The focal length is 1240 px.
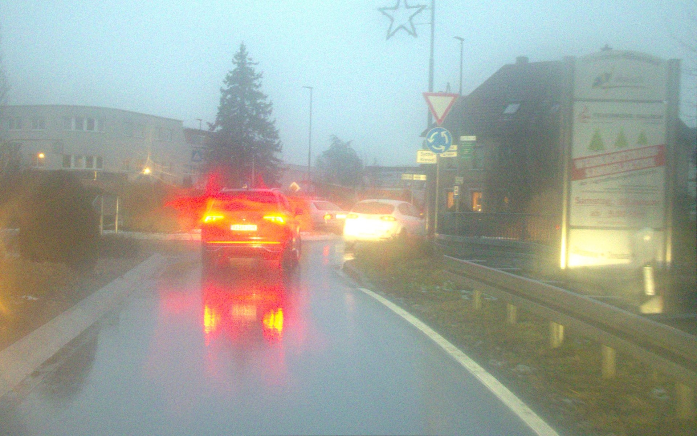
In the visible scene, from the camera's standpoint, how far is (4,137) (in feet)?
40.4

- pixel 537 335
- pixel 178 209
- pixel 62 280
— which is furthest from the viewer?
pixel 178 209

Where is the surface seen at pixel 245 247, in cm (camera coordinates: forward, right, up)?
(2432, -196, -66)

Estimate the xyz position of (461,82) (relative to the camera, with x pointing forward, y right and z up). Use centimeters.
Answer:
(2761, 256, 290)

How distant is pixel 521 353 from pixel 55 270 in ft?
24.1

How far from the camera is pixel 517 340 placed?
44.3 ft

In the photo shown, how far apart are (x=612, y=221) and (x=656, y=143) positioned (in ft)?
2.98

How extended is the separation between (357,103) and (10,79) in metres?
16.5

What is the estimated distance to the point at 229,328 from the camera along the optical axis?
24.2m

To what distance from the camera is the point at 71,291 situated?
17.0 meters

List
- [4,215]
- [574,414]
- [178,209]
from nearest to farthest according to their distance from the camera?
1. [574,414]
2. [4,215]
3. [178,209]

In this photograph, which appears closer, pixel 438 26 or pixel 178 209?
pixel 438 26

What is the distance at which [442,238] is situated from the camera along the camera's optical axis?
27700mm

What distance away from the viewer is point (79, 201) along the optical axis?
768 inches

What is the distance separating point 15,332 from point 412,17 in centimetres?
1719

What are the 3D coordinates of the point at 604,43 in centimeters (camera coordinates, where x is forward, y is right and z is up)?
(1271, 264, 173)

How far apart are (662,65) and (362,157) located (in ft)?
50.1

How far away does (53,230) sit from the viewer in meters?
19.3

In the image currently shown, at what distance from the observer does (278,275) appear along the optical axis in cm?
2436

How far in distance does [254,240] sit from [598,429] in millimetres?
16647

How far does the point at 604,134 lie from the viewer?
1276cm

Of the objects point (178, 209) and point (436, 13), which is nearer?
point (436, 13)

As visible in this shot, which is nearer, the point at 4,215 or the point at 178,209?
the point at 4,215
